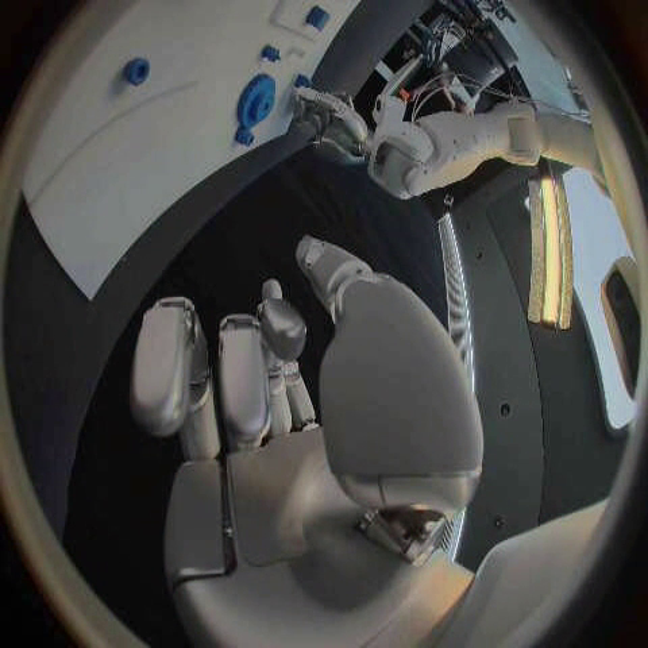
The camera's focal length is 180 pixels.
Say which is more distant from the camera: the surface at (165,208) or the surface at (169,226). The surface at (169,226).
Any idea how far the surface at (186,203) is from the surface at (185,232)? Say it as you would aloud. Five centimetres.
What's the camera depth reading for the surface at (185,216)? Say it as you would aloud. Twenty centimetres.
